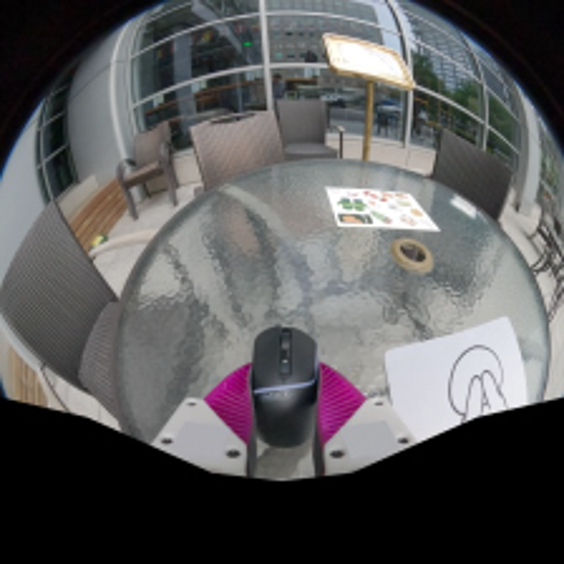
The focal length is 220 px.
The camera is 213 mm above the table.
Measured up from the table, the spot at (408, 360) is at 0 mm.
